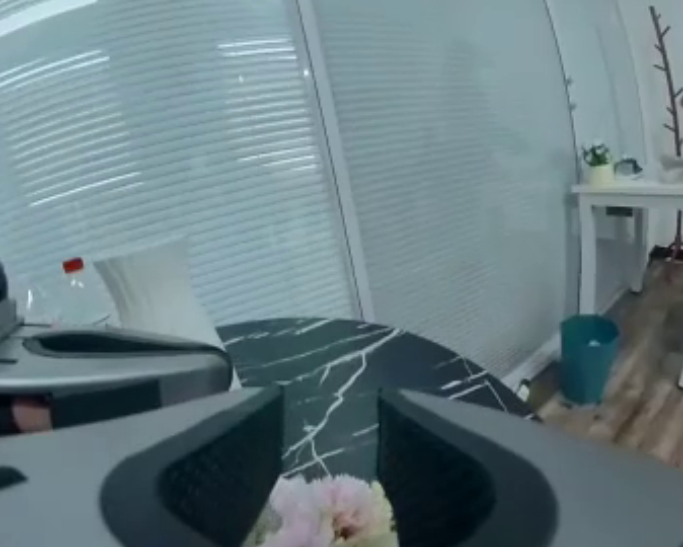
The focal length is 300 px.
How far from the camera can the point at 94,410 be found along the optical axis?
0.268 ft

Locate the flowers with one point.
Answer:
[317,545]

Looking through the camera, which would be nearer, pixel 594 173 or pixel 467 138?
pixel 467 138

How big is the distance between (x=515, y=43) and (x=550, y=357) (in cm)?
135.9

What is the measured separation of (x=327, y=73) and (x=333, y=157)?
0.658 feet

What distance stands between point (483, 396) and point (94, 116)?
0.83 meters

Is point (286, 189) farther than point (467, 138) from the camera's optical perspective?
No

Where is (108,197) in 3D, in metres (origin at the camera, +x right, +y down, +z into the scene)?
(-0.487, -0.150, 0.527)

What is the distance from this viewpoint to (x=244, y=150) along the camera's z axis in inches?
24.41

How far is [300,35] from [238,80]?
0.623 ft

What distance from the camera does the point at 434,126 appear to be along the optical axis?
0.79 m

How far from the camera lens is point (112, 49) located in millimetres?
447

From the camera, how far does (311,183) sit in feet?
2.29

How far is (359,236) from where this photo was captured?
75.6cm

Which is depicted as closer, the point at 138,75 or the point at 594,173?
the point at 138,75

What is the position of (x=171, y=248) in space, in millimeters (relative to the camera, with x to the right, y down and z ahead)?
(-128, -17, 211)

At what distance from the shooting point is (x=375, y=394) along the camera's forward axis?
0.37m

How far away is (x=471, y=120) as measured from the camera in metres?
0.84
